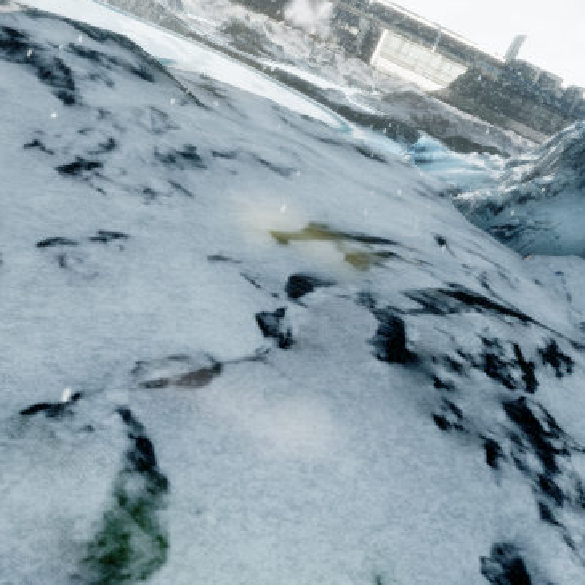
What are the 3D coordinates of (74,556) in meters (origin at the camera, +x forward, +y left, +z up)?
(2.36, 1.04, -1.26)

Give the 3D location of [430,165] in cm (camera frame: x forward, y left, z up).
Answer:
(1690, -444, 407)

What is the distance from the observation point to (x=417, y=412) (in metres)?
4.49

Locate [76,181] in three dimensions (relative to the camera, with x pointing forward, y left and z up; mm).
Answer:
(5913, 2509, 1272)

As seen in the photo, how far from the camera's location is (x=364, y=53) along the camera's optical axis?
42.2m

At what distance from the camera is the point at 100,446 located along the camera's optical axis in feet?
9.55

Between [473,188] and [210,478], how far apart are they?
46.1ft

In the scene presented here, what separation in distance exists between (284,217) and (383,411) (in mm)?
4281

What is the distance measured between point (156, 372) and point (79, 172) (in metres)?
3.58

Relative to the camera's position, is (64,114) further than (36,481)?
Yes

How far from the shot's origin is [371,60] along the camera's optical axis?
42353 millimetres

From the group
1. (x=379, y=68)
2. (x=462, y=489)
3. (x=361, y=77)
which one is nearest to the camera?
(x=462, y=489)

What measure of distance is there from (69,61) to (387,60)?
37758mm

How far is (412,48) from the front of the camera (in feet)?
136

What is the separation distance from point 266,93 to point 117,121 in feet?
41.6

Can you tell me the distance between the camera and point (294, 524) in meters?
3.13

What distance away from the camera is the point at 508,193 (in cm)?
1316

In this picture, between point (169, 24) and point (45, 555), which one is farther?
point (169, 24)

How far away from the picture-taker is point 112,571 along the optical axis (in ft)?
7.87

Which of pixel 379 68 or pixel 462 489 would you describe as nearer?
pixel 462 489

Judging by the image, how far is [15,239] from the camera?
437 centimetres

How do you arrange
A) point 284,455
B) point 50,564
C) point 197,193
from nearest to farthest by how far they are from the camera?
1. point 50,564
2. point 284,455
3. point 197,193

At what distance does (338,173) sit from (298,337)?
7611 mm
